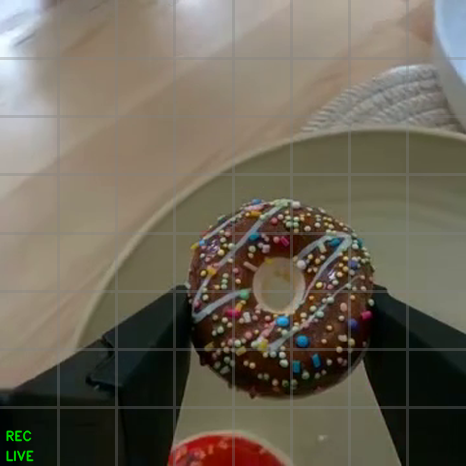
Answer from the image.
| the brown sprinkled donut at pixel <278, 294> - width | 0.041 metres |
